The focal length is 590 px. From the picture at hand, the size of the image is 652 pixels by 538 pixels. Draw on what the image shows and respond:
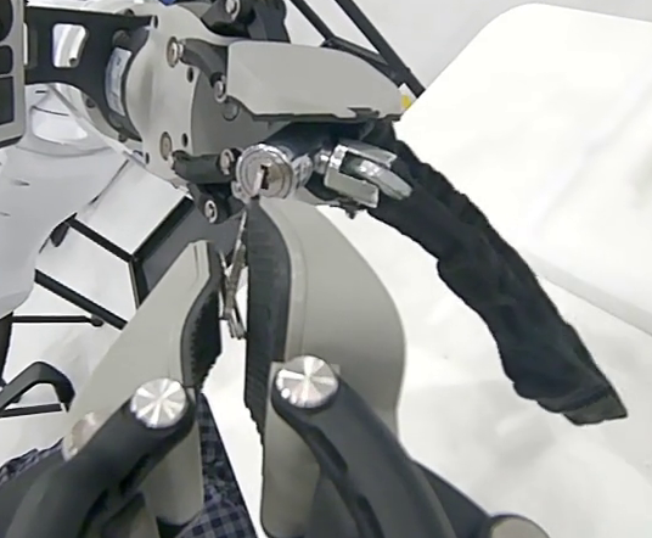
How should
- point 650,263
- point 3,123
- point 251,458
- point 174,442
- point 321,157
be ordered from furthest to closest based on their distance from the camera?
point 251,458 > point 650,263 > point 3,123 > point 321,157 > point 174,442

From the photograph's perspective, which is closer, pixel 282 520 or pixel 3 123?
pixel 282 520

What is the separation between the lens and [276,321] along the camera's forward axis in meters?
0.106

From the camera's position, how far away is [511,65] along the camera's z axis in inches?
25.34

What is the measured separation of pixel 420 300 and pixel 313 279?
1.577 ft

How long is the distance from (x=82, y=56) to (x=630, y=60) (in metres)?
0.488

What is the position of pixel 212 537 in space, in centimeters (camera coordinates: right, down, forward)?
(-14.1, 32.5, 70.8)

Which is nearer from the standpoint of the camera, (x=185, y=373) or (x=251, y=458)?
(x=185, y=373)

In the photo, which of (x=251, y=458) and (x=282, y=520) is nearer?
(x=282, y=520)

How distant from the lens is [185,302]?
0.107 m

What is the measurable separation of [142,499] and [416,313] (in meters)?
0.502

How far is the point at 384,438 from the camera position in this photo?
0.080 m

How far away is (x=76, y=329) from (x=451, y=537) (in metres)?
2.714

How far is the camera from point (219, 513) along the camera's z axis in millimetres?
725

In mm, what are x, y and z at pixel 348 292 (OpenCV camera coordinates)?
(3, 4, 104)

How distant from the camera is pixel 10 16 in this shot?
188 millimetres

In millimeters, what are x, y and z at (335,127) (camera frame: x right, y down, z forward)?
(2, -45, 181)

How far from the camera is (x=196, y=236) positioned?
4.555 feet

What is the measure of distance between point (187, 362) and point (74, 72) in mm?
215

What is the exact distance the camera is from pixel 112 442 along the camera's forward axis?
0.257 feet

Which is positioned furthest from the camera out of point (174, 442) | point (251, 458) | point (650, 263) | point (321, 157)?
point (251, 458)

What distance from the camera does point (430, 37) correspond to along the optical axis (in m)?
1.885

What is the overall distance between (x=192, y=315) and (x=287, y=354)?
0.062ft
